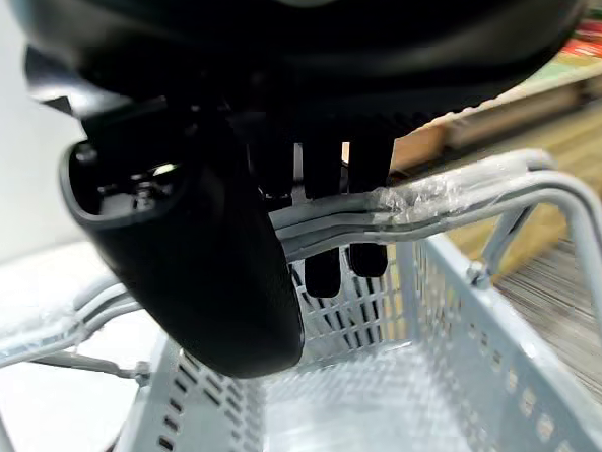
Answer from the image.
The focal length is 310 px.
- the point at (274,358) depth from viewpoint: 8.6 centimetres
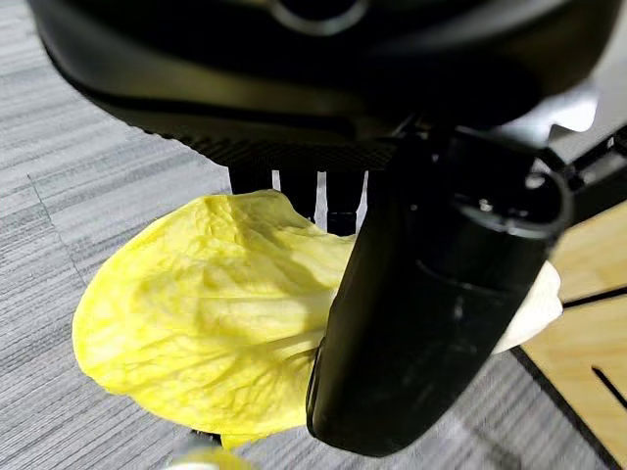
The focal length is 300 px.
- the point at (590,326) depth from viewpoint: 50.2 centimetres
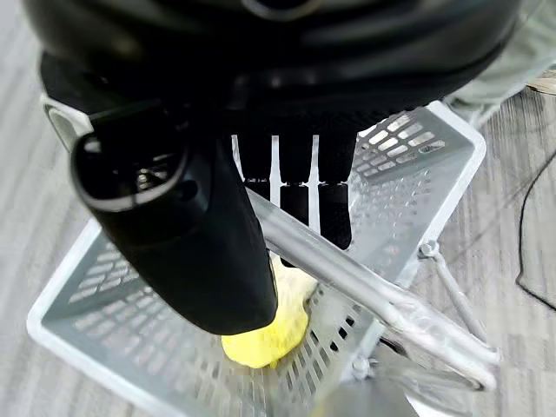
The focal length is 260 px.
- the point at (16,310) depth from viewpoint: 62.3 centimetres
